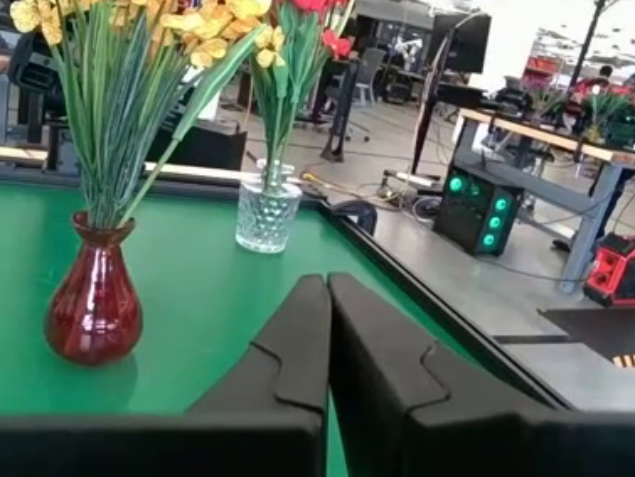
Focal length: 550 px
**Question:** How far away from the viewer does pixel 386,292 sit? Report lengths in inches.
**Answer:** about 24.1 inches

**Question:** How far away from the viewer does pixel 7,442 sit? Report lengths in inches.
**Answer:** about 1.3 inches

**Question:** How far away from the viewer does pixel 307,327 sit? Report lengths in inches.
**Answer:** about 3.1 inches

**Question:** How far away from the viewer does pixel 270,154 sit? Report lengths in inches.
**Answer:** about 23.8 inches

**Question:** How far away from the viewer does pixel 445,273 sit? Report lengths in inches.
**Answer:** about 127.6 inches

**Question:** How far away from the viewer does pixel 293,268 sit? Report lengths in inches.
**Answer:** about 24.1 inches

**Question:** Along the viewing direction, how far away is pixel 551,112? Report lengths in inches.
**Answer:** about 143.0 inches

